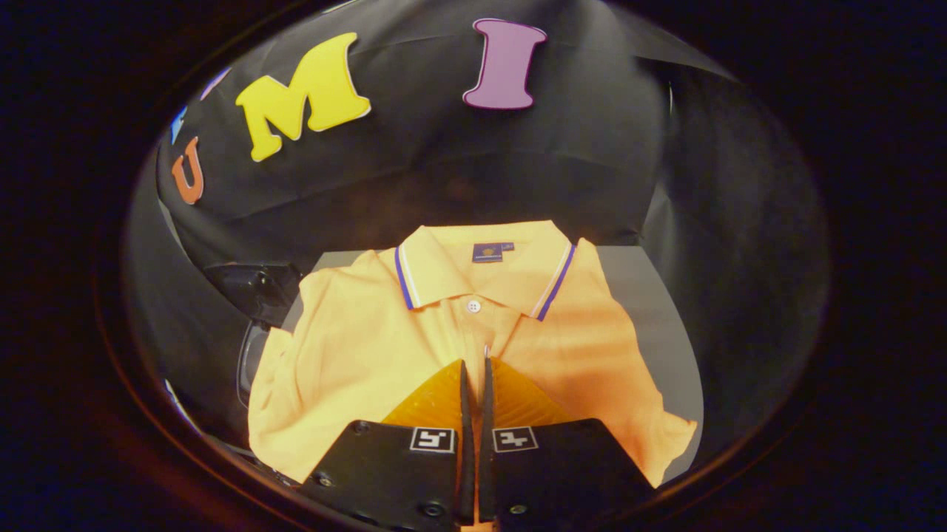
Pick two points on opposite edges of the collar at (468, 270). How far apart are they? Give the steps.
Real size ~ 13.2 cm
Edges: (396, 270), (567, 270)
Size in the image = 567 - 396 = 171 px
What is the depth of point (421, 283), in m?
0.173
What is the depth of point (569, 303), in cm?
15.2
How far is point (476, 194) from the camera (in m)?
0.560
